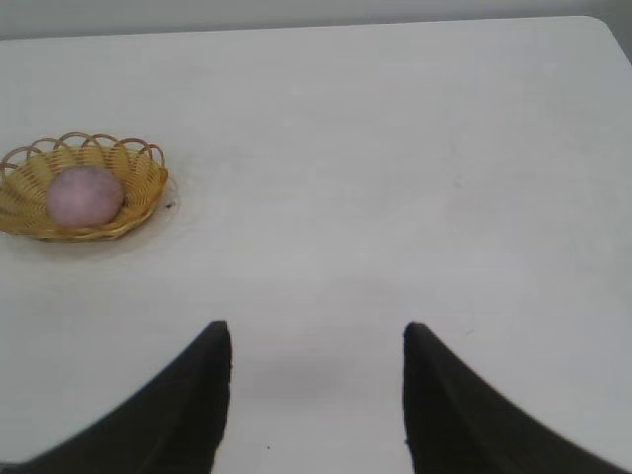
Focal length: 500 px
| the spot at x=192, y=51 vs the spot at x=272, y=394 closest | The spot at x=272, y=394 |
| the spot at x=211, y=69 camera depth | 0.633 m |
| depth difference (the spot at x=172, y=52 farther than the spot at x=239, y=210) | 0.194 m |
